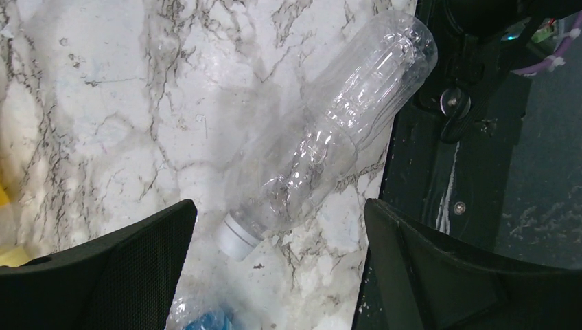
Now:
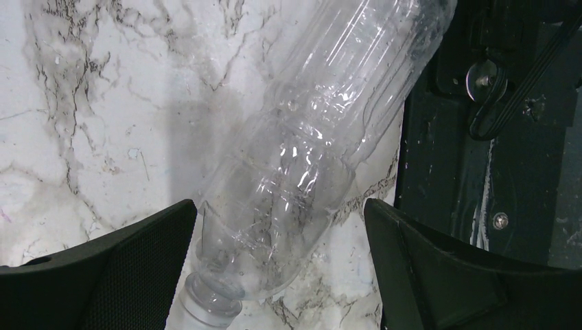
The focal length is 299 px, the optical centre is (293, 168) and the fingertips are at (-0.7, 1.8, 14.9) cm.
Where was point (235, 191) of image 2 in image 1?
[269, 157]
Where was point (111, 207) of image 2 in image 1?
[177, 153]
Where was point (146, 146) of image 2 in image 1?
[209, 114]
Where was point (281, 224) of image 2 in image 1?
[296, 187]
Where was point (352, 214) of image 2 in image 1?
[349, 186]
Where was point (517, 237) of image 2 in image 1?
[472, 223]
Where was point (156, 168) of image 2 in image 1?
[213, 131]
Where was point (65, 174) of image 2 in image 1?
[150, 125]
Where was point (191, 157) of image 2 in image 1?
[239, 126]
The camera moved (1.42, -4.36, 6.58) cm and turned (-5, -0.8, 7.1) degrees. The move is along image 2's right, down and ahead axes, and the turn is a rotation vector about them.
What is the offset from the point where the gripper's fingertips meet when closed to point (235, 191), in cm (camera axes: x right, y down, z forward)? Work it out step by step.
Match in image 1: (269, 157)
Lens distortion: small
Without the rotation = (269, 157) rotated by (5, 0.8, -7.1) degrees = (270, 134)
Shift in y = 134 - 191 = -57 px
Pixels from centre = 134 - 168 = -34 px
Depth = (focal length * move down - pixels from centre * move ahead) / shift = (299 * (-4.36) - (-34) * 6.58) / (-57) = (-1303.64 - (-223.72)) / (-57) = -1079.92 / (-57) = 18.9 cm
Right of the camera = (x - centre x) * depth / focal length = (235 - 293) * 18.9 / 299 = -3.7 cm
Down from the camera = (y - centre y) * depth / focal length = (191 - 168) * 18.9 / 299 = 1.5 cm
From the fingertips = (right, down, depth) - fingertips = (-3.7, 1.5, 18.9) - (-0.7, 1.8, 14.9) = (-3.0, -0.3, 4.0) cm
Between the fingers? no
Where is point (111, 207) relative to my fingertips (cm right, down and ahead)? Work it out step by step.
Match in image 1: (177, 153)
Lens distortion: small
Without the rotation = (177, 153) rotated by (5, 0.8, -7.1) degrees = (179, 141)
Shift in x = 179 - 111 = 68 px
Pixels from centre = 179 - 293 = -114 px
Depth = (focal length * move right - pixels from centre * move ahead) / shift = (299 * 1.42 - (-114) * 6.58) / 68 = (424.58 - (-750.12)) / 68 = 1174.7 / 68 = 17.3 cm
Right of the camera = (x - centre x) * depth / focal length = (111 - 293) * 17.3 / 299 = -10.5 cm
Down from the camera = (y - centre y) * depth / focal length = (207 - 168) * 17.3 / 299 = 2.3 cm
From the fingertips = (right, down, depth) - fingertips = (-10.5, 2.3, 17.3) - (-0.7, 1.8, 14.9) = (-9.8, 0.5, 2.4) cm
Between the fingers? no
